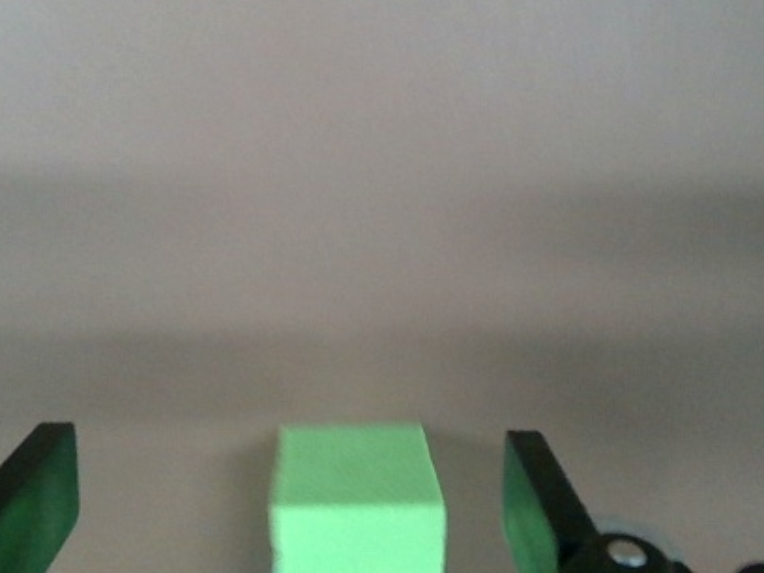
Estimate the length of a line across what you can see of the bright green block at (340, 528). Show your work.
Real size ~ 6.1 cm
Opposite edges: (270, 528), (446, 528)
Size in the image = 446 - 270 = 176 px
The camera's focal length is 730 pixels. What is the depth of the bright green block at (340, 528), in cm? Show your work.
Distance = focal length * real size / size in the image = 730 * 6.1 / 176 = 25.3 cm
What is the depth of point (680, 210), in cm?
29.7
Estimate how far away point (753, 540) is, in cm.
31.8
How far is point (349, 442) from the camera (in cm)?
29.3
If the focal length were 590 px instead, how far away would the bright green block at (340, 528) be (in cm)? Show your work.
Distance = focal length * real size / size in the image = 590 * 6.1 / 176 = 20.4 cm
